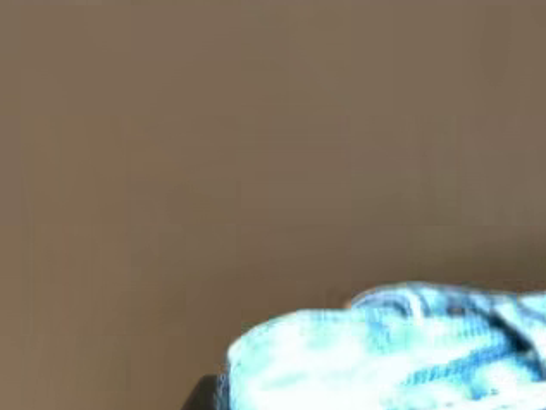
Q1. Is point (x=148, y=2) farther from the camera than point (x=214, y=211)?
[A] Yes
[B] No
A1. [B]

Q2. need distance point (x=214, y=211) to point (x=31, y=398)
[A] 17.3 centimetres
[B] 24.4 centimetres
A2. [B]

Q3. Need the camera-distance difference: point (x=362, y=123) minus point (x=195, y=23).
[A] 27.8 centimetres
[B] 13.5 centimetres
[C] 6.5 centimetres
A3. [C]

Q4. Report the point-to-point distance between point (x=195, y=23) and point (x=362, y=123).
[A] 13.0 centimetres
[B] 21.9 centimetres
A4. [A]

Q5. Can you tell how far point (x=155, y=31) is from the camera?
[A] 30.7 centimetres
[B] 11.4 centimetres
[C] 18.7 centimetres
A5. [A]

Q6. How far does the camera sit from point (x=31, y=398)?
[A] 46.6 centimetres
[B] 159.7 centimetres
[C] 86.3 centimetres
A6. [A]

